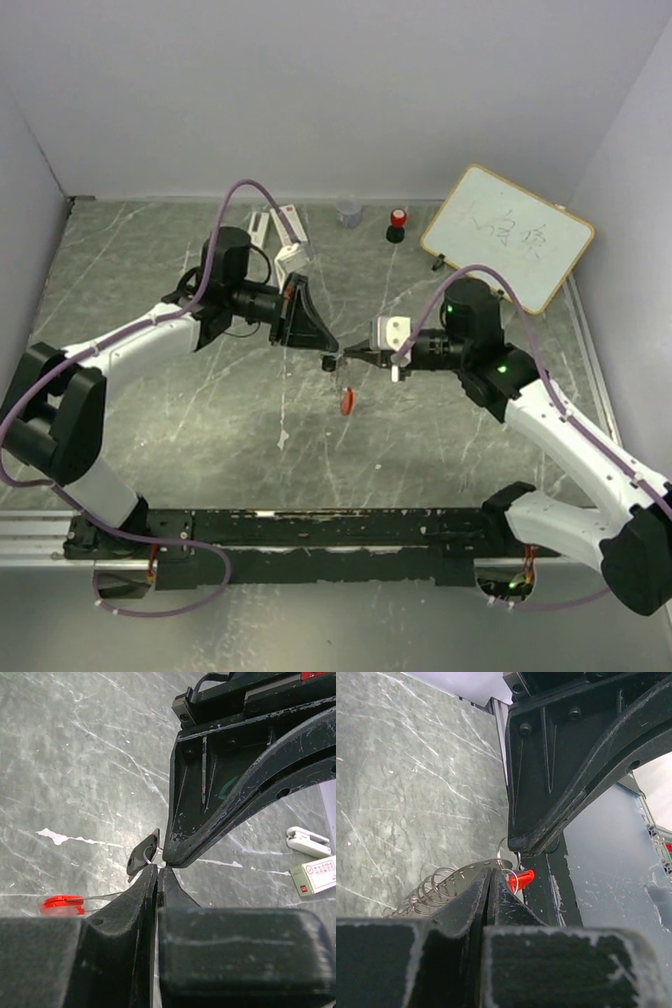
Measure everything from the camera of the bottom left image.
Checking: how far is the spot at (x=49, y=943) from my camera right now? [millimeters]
32 mm, roughly.
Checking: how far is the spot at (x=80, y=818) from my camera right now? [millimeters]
381 mm, roughly.
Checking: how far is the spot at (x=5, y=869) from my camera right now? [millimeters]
319 mm, roughly.
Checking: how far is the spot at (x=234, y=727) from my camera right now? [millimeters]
156 mm, roughly.
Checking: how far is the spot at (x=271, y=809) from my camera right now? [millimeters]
571 mm, roughly.
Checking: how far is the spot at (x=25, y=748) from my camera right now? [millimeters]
383 mm, roughly.
